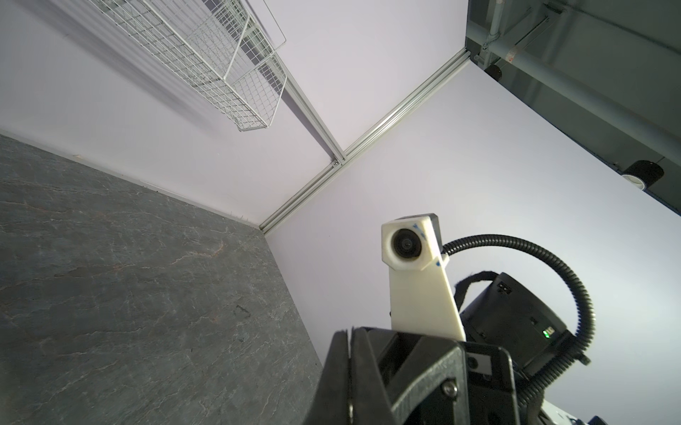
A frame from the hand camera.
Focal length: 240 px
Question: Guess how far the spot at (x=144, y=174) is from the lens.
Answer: 53.2 cm

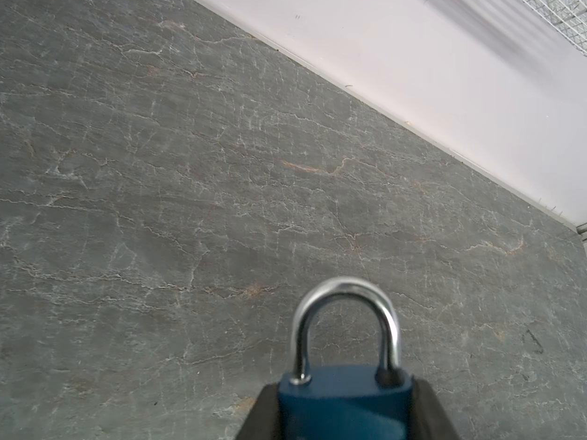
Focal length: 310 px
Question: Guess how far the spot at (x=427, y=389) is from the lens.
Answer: 8.2 cm

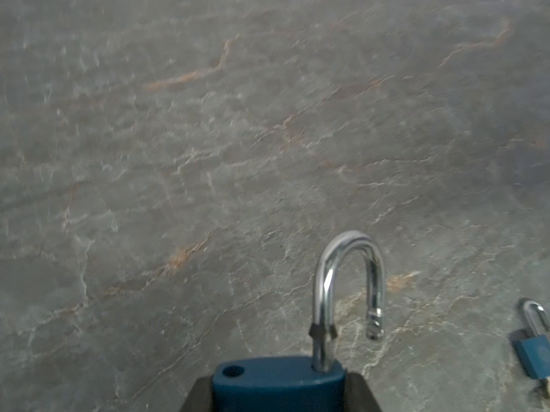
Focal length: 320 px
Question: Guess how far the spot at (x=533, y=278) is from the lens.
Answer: 26.2 cm

